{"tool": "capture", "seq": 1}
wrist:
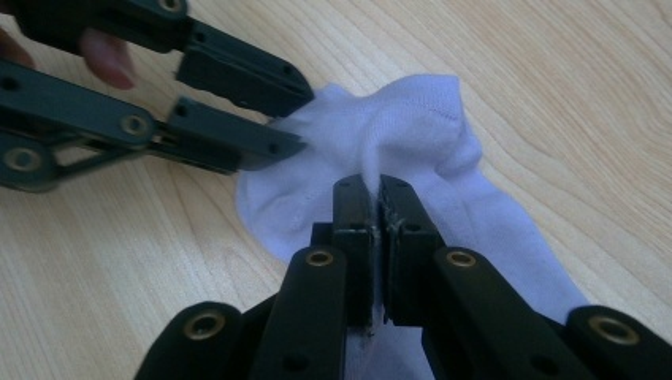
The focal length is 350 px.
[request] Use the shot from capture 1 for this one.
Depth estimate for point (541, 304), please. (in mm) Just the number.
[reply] 109
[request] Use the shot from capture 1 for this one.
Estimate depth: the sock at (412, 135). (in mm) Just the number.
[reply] 99
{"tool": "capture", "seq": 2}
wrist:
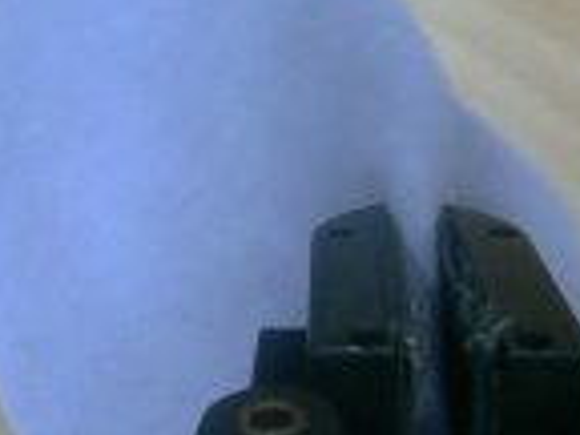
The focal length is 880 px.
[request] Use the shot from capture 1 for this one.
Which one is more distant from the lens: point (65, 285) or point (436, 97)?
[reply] point (65, 285)
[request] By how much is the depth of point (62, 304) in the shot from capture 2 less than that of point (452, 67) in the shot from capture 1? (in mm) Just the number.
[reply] 23
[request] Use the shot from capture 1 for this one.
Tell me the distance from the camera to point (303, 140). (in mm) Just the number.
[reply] 102
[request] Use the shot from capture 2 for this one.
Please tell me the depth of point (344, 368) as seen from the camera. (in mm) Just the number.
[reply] 77
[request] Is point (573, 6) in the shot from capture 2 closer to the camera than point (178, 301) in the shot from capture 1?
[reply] No.
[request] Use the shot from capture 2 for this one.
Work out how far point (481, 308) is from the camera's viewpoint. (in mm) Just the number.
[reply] 84
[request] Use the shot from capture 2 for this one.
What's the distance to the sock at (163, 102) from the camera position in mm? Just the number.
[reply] 148
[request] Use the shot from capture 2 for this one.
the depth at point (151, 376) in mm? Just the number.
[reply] 129
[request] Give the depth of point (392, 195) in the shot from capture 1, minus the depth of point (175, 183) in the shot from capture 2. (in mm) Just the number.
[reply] -49
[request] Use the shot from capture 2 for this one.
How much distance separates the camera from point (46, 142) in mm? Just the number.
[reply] 149
